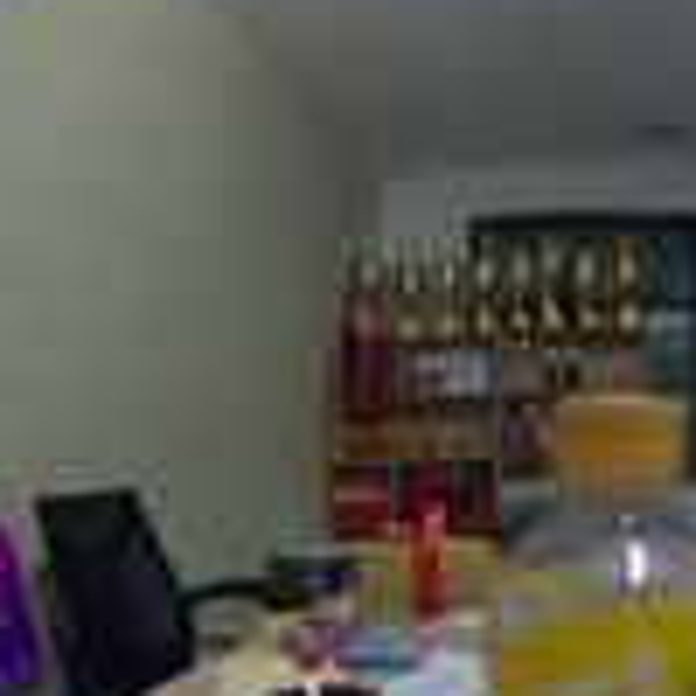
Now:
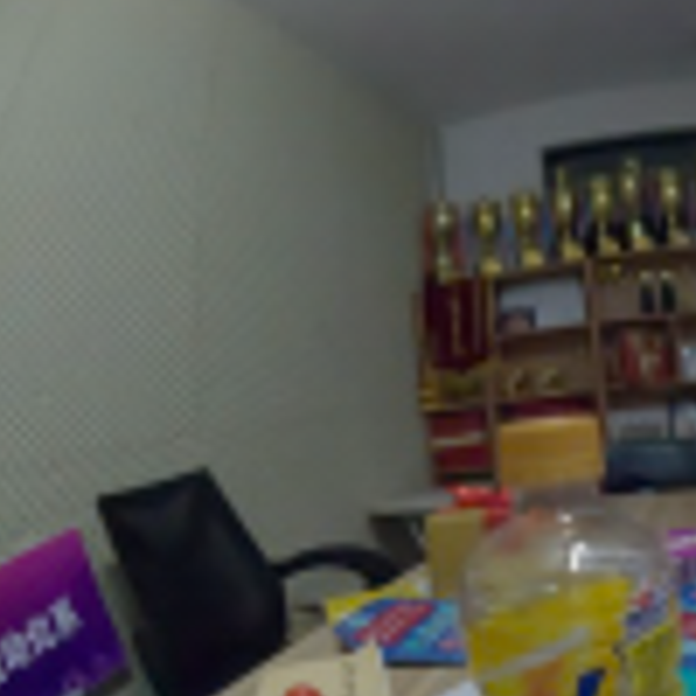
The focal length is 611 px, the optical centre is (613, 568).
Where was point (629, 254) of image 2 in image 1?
[540, 329]
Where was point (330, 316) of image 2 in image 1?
[255, 357]
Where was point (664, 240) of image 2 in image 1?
[574, 318]
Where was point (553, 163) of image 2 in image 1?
[480, 233]
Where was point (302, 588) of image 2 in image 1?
[211, 617]
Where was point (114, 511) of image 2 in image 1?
[50, 513]
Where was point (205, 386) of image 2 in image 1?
[137, 407]
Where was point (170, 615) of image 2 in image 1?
[93, 624]
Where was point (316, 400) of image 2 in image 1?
[233, 438]
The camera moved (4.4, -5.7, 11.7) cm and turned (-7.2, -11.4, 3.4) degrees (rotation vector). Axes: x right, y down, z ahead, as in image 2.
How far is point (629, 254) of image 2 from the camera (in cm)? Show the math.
In image 1: (540, 329)
Lens distortion: too large to triangulate
Depth by eye: about 290.3 cm
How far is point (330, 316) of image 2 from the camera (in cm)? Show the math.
In image 1: (255, 357)
Lens distortion: too large to triangulate
Depth by eye: about 233.4 cm
